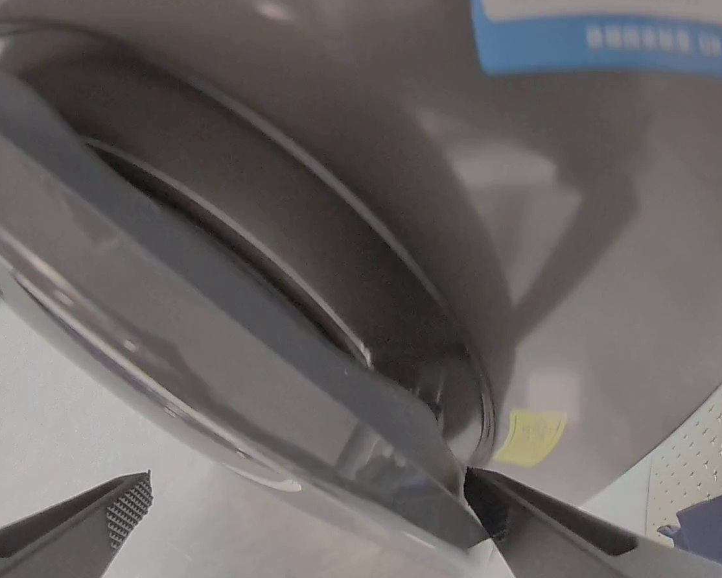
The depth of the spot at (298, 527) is 20 in.
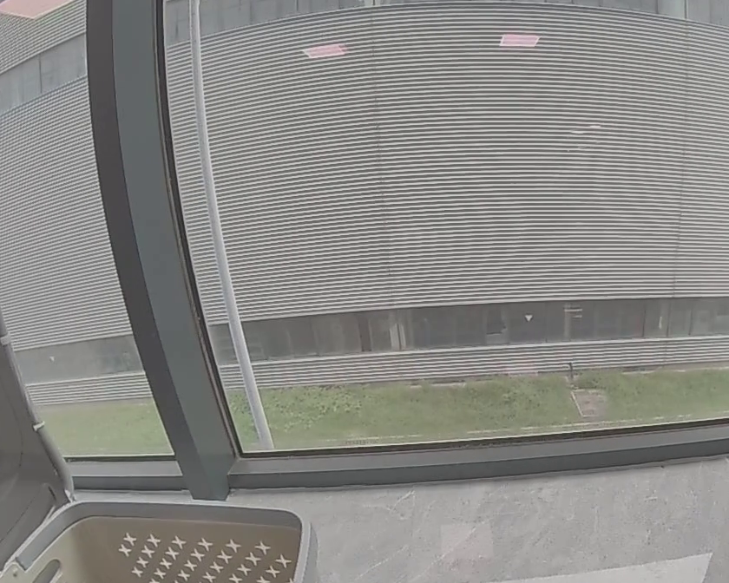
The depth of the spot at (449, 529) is 32 in.
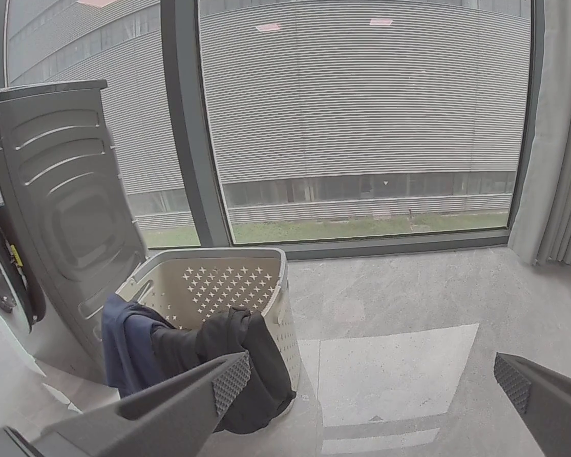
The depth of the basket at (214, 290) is 29 in.
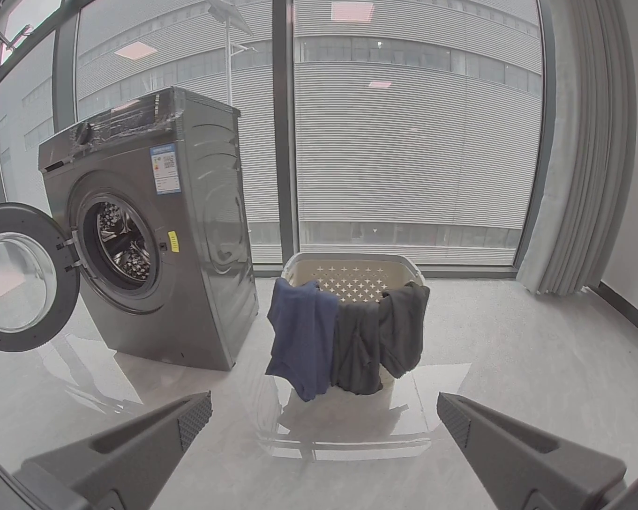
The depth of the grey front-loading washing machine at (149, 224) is 22 in.
